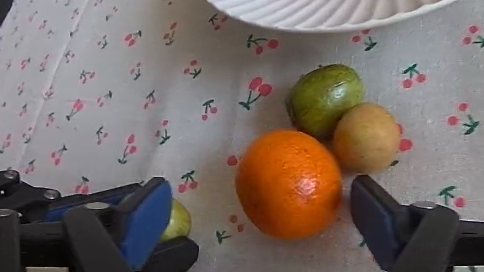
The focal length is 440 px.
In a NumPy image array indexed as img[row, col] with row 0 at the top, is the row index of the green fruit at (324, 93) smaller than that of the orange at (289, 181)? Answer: Yes.
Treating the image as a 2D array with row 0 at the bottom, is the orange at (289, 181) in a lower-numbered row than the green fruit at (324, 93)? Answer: Yes.
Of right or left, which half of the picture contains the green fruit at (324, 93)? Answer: Right.
